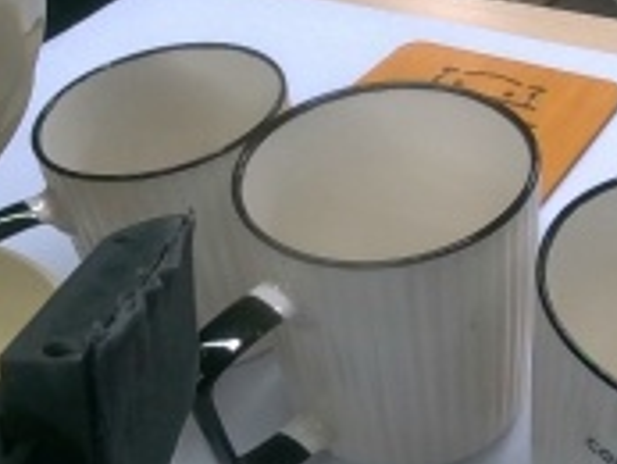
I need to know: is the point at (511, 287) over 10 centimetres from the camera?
Yes.

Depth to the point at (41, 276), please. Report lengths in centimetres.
20.8

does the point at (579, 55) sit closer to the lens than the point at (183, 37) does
Yes.

